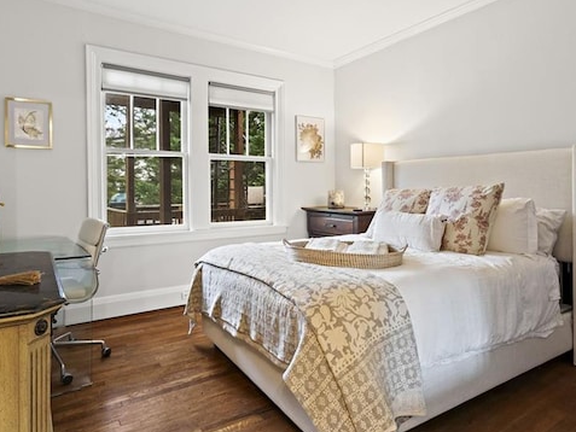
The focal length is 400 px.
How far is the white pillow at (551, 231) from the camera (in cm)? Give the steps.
Edges: (551, 209), (548, 255)
Real size ≈ 30.2 cm
Apparent size = √((551 − 548)² + (255 − 209)²) = 46 px
Depth = focal length × real size / apparent size = 400 × 30.2 / 46 = 262.6 cm
